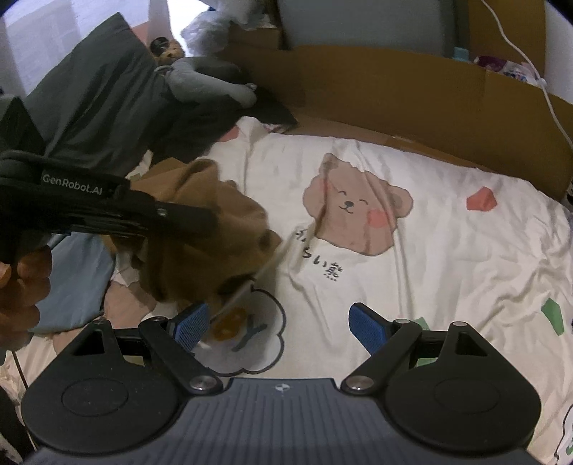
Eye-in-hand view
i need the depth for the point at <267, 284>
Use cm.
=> 33.9 cm
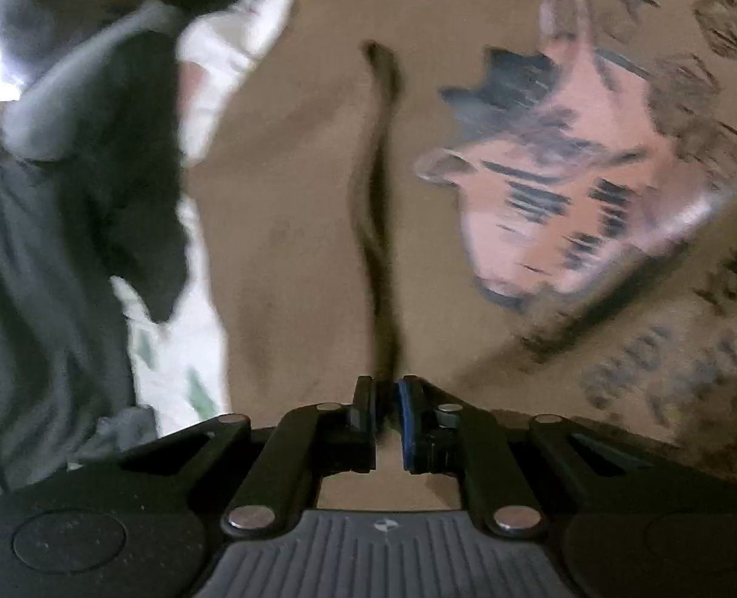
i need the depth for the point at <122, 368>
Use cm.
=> 48.4 cm
